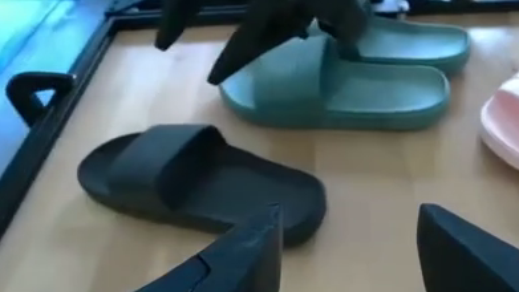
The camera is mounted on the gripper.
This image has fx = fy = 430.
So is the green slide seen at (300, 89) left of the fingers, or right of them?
left
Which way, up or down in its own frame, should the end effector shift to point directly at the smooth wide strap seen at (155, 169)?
down
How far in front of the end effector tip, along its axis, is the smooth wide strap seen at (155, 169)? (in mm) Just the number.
241
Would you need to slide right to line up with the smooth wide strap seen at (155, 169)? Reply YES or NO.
NO
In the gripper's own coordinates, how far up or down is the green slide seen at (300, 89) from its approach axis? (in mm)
40 down
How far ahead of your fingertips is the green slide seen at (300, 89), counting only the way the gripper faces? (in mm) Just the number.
344
